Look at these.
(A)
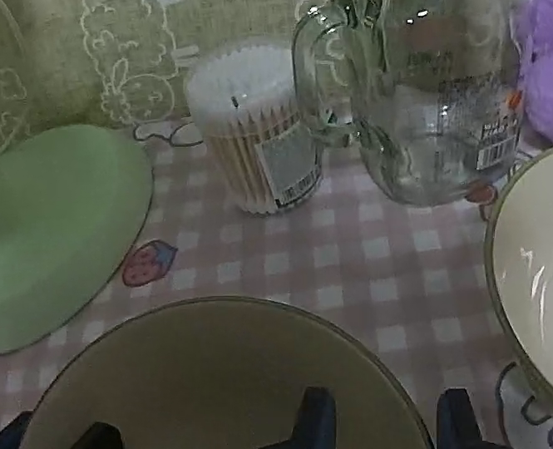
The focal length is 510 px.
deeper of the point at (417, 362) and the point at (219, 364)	The point at (417, 362)
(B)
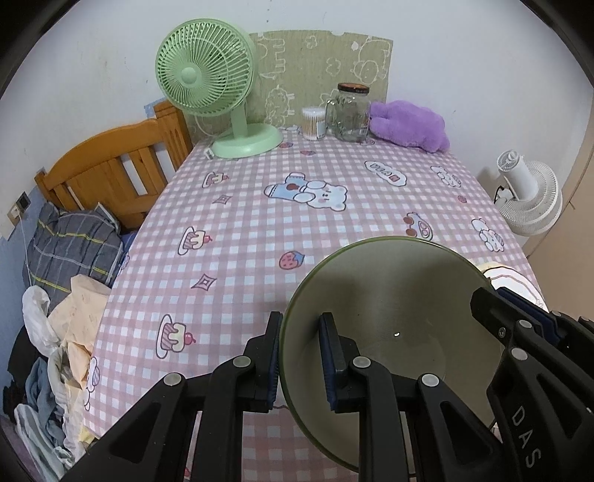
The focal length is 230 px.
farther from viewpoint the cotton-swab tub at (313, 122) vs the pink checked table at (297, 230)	The cotton-swab tub
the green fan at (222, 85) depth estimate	286 millimeters
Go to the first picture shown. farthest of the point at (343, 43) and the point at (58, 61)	The point at (58, 61)
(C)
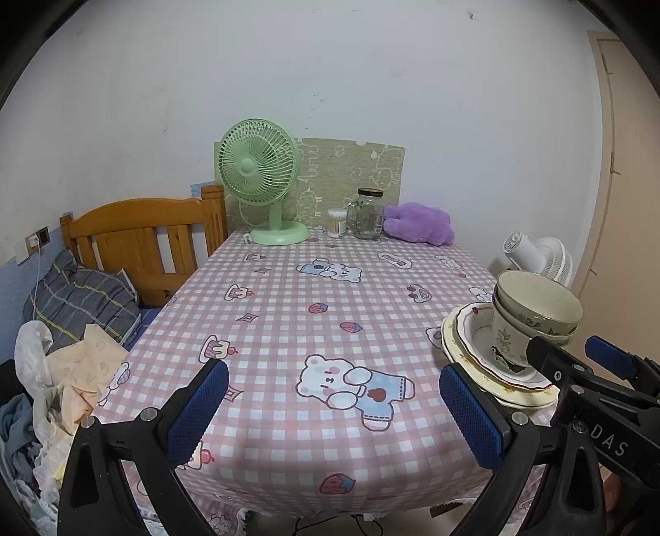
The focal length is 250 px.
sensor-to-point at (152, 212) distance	708 millimeters
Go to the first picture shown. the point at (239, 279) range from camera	246 millimeters
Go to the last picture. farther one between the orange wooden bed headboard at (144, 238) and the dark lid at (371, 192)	The orange wooden bed headboard
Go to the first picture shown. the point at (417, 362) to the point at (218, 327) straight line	90 millimeters
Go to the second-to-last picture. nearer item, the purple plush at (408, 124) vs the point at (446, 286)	The point at (446, 286)
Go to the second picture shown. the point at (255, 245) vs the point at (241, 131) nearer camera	The point at (255, 245)
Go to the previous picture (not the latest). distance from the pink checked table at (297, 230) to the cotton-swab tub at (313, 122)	306 millimeters
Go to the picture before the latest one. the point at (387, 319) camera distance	145 millimeters
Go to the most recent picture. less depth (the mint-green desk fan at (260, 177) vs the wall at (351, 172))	The mint-green desk fan
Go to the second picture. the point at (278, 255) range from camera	287 millimeters
